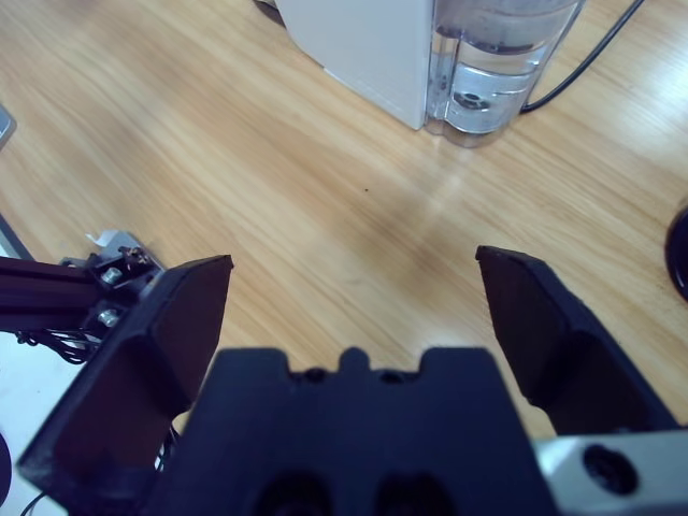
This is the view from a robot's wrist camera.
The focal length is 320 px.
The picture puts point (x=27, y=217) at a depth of 383 mm.
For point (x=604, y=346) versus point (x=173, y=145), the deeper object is point (x=173, y=145).
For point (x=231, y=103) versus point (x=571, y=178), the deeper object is point (x=231, y=103).
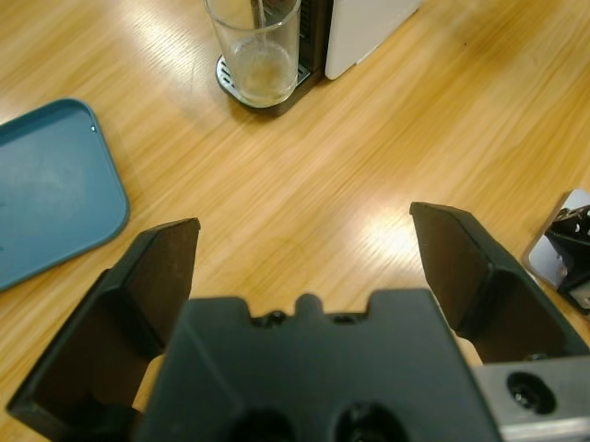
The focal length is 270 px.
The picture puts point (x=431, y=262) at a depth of 106 mm.
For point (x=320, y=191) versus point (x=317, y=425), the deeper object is point (x=320, y=191).
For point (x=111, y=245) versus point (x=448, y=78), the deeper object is point (x=448, y=78).
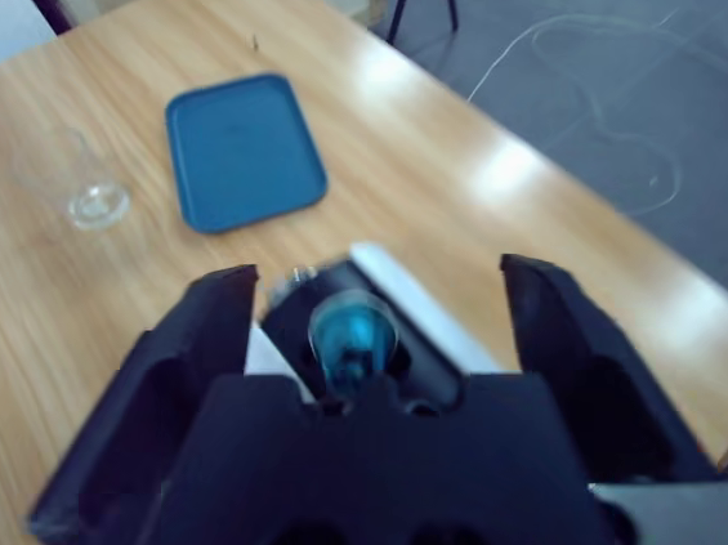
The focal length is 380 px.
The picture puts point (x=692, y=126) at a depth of 1578 mm.
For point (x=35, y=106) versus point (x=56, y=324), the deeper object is point (x=35, y=106).
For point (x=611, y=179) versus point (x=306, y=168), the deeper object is point (x=611, y=179).
